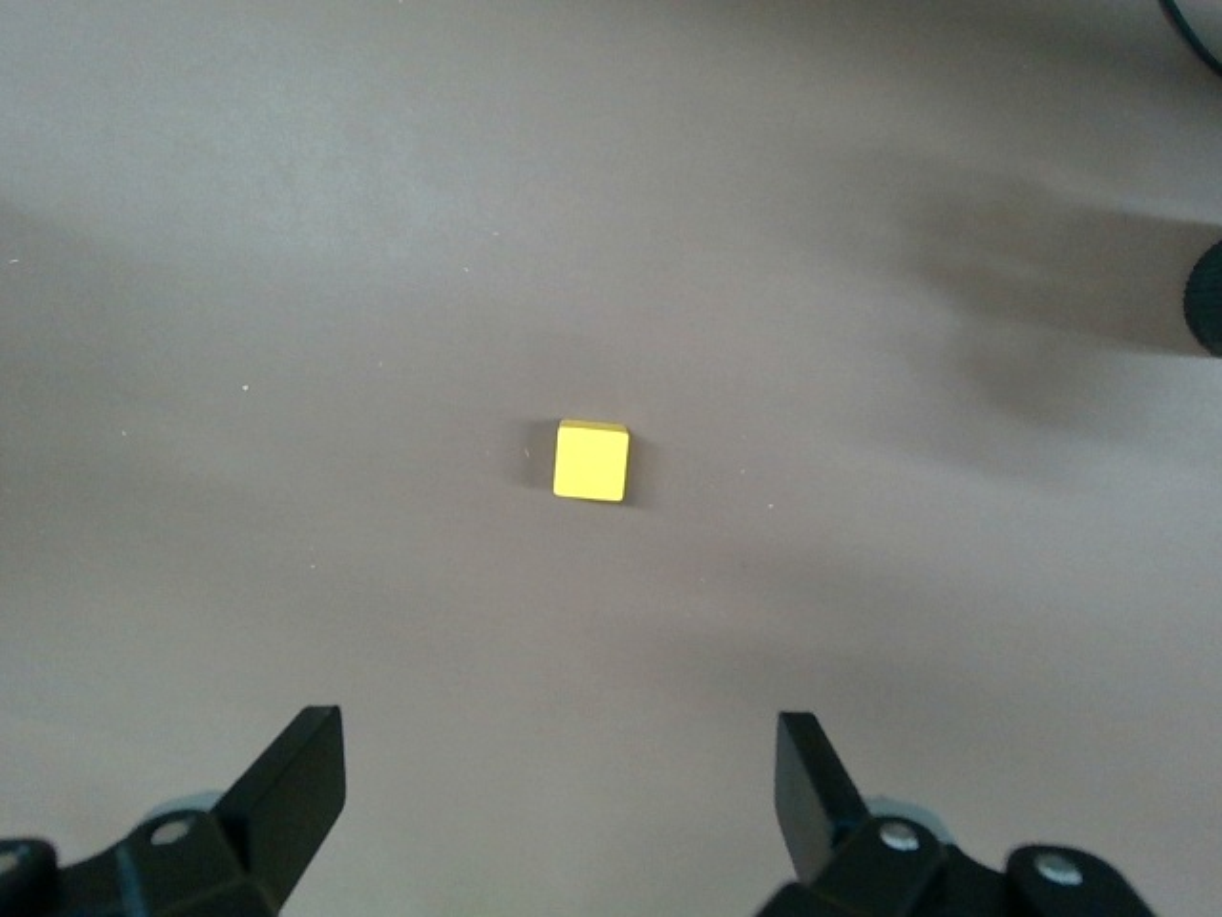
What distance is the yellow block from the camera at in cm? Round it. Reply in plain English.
The yellow block sits about 52 cm away.
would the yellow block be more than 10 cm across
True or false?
False
